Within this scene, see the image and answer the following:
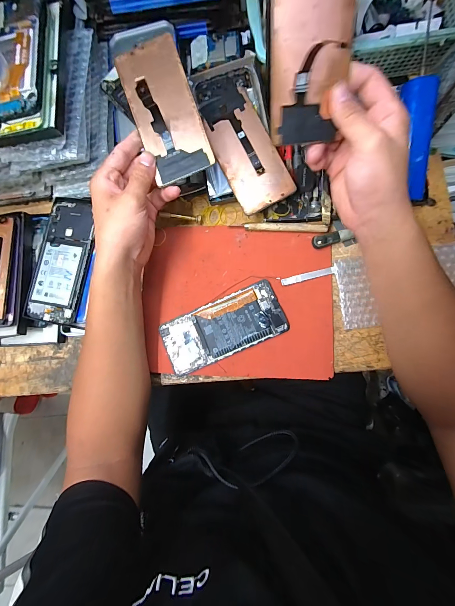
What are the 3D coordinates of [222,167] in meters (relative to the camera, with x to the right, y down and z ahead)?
(-0.006, -0.175, 0.367)

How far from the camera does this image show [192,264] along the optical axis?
39.3cm

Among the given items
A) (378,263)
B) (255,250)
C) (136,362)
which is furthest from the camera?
(255,250)

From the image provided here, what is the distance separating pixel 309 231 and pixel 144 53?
27.6cm

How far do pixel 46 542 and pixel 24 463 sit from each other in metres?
1.069

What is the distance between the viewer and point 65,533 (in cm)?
26.7

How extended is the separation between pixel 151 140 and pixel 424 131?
12.35 inches

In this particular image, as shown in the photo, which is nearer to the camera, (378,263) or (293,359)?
(378,263)

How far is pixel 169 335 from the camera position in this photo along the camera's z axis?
377 mm

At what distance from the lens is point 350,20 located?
0.769 feet

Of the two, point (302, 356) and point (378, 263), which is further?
point (302, 356)

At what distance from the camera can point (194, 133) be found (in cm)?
31.7

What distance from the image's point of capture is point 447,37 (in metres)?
0.318

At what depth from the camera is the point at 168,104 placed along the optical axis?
0.316m

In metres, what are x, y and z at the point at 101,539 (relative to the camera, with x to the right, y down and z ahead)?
(-0.118, 0.221, 0.265)

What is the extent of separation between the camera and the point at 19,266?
39.2 centimetres

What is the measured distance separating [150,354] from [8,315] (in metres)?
0.199

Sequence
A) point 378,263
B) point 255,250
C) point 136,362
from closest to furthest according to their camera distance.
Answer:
point 378,263 < point 136,362 < point 255,250

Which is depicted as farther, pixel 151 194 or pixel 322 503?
pixel 151 194

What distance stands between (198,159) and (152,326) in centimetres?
21.4

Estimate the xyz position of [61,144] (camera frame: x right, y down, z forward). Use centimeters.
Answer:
(-18.7, -17.8, 31.9)

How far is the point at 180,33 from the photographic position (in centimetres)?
39.3

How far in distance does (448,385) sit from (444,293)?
9.2cm
